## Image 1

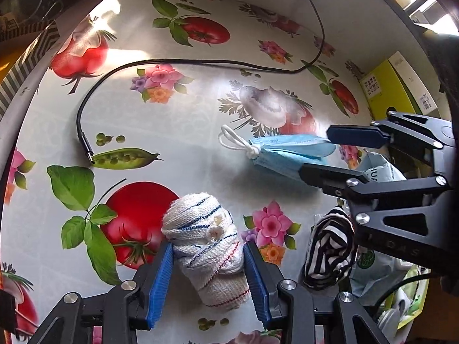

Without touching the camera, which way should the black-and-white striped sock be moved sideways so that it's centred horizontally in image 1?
Left.

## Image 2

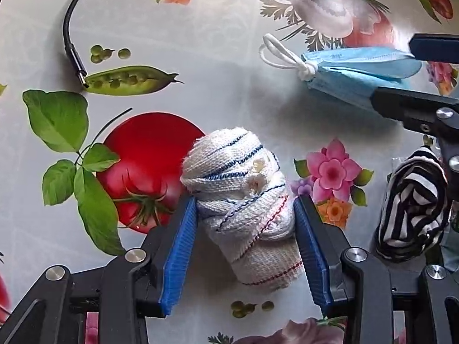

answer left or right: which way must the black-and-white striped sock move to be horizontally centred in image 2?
Left.

